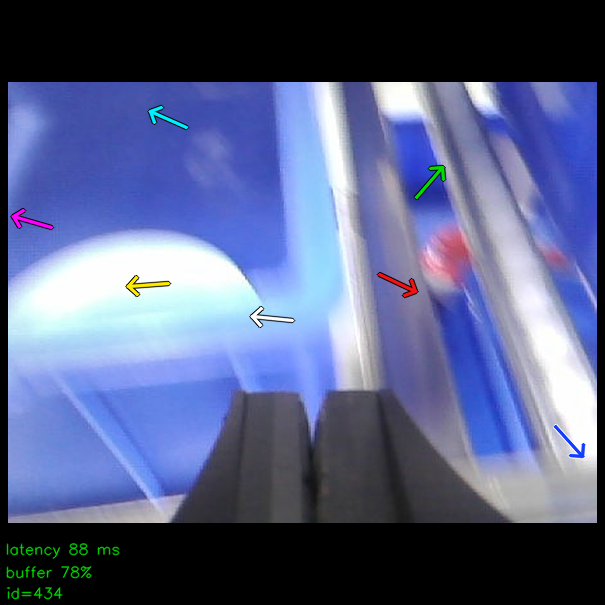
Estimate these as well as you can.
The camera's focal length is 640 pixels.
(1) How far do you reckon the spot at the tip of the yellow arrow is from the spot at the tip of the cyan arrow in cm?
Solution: 26.2
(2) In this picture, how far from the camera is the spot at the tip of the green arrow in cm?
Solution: 53.8
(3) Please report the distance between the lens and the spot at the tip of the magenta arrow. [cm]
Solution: 55.3
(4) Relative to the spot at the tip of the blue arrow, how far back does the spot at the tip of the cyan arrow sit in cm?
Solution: 27.2
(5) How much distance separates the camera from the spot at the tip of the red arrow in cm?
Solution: 40.9
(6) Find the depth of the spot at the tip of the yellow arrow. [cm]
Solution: 43.0
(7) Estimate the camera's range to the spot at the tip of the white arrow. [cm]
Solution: 22.1
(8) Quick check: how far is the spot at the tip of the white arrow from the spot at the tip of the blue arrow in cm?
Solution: 22.3
